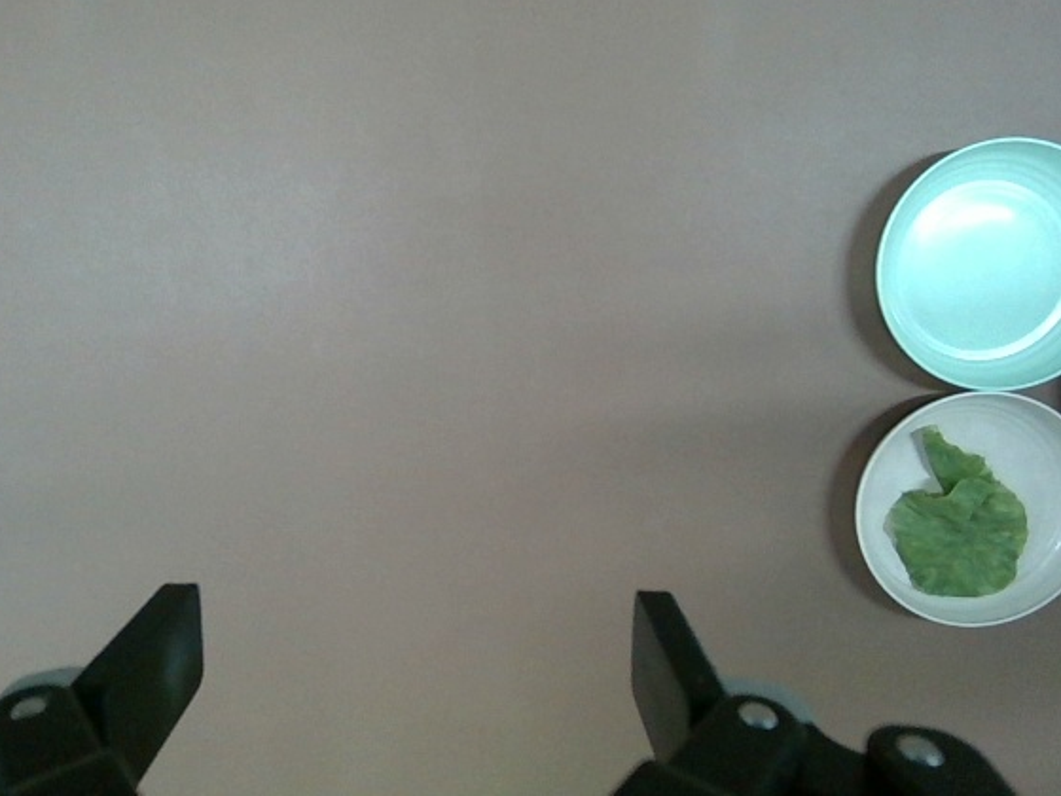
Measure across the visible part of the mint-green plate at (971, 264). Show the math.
Real size ≈ 19.0 cm
Opposite edges: (971, 146), (971, 387)
Apparent size = 387 - 146 = 241 px
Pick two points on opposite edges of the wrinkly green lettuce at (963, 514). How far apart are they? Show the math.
Real size ≈ 11.8 cm
Opposite edges: (933, 593), (984, 461)
Apparent size = √((984 - 933)² + (593 - 461)²) = 142 px
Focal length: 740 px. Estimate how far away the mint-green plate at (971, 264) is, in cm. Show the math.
Distance = focal length · real size / apparent size = 740 · 19.0 / 241 = 58.3 cm
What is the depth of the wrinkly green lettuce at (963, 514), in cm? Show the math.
Distance = focal length · real size / apparent size = 740 · 11.8 / 142 = 61.5 cm
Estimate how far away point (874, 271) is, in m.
0.598
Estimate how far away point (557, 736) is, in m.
0.644
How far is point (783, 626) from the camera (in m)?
0.630
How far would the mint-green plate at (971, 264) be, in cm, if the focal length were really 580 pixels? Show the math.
Distance = focal length · real size / apparent size = 580 · 19.0 / 241 = 45.7 cm
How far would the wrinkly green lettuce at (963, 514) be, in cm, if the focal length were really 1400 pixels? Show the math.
Distance = focal length · real size / apparent size = 1400 · 11.8 / 142 = 116.3 cm
